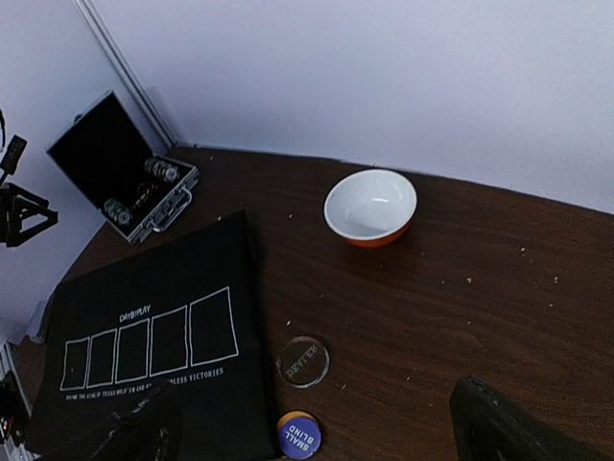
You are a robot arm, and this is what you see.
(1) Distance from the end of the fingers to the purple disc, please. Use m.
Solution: Roughly 0.257 m
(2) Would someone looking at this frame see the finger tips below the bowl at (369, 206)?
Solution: Yes
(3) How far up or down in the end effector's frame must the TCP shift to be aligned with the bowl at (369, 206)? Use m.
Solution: 0.059 m down
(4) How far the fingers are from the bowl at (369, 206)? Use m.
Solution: Roughly 0.364 m
